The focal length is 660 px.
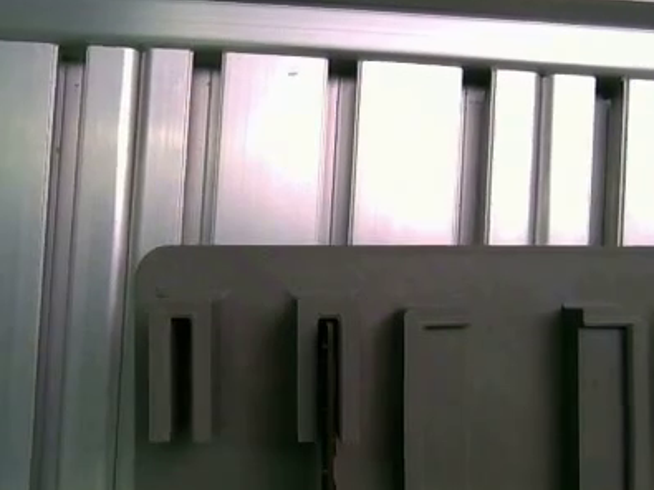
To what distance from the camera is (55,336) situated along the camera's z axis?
0.598 feet

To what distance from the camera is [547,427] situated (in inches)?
7.29

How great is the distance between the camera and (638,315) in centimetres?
17.8

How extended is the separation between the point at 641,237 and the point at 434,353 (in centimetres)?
7.4

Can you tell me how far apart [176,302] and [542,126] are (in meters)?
0.119

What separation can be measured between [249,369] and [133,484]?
0.047 m

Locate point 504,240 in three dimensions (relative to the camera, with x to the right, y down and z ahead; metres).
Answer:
(0.051, -0.001, 0.194)

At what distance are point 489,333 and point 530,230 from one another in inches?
1.33

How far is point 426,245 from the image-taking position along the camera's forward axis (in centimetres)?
18.8

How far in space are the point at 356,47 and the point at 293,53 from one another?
0.019 m

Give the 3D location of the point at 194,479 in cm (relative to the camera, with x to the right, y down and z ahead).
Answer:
(-3.7, 6.5, 17.7)

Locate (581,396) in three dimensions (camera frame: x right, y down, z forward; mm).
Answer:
(68, 41, 178)

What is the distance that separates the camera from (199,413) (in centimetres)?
15.9

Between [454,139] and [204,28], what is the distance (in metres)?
0.080

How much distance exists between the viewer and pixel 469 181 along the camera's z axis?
7.77 inches

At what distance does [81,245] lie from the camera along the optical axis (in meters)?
0.185

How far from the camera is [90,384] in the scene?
0.597 feet

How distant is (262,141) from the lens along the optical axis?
191mm
